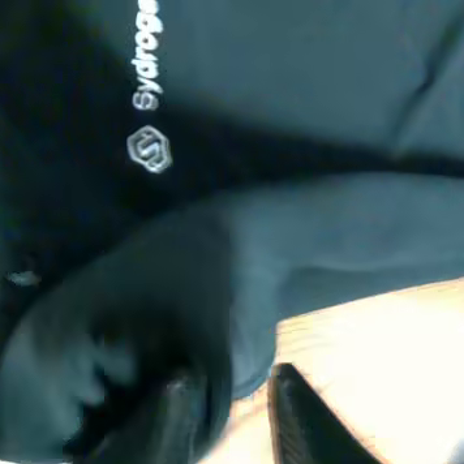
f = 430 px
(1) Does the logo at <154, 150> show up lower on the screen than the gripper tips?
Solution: No.
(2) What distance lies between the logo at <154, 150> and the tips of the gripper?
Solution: About 150 mm straight-line.
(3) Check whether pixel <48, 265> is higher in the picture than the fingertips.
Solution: Yes.
